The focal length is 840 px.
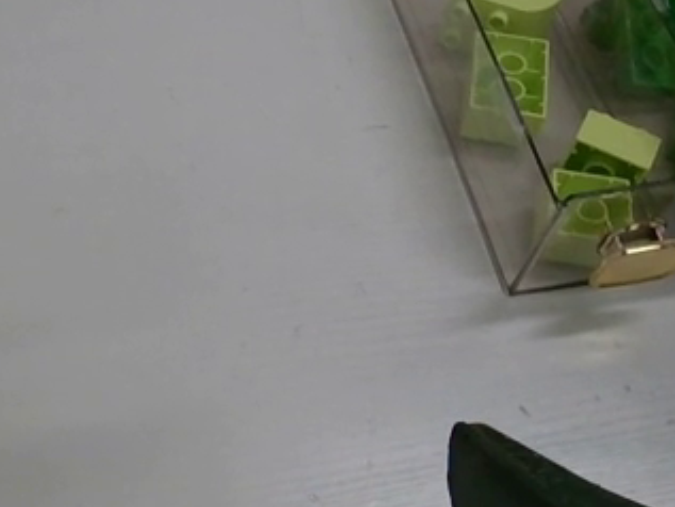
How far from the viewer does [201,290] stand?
0.34 metres

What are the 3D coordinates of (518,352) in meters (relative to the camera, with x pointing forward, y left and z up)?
(0.342, -0.071, -0.040)

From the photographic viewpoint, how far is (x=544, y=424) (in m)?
0.33

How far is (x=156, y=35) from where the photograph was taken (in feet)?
1.36

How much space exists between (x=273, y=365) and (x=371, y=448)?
5.0 cm

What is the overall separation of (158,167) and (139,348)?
9.0 cm

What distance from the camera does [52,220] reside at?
348 millimetres

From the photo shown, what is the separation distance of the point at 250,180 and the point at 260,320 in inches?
2.79

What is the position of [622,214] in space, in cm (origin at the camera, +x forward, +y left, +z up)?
(32.0, -10.2, 1.3)

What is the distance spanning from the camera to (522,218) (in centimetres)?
34.2

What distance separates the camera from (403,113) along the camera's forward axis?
40.5 centimetres

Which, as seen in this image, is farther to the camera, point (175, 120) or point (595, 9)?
point (595, 9)

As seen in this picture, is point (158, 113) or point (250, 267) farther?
point (158, 113)

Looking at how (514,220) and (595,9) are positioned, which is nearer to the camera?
(514,220)

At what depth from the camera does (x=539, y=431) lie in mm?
323

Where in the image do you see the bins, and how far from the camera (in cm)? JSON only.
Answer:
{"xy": [433, 62], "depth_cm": 41.2}

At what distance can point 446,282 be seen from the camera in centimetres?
35.6
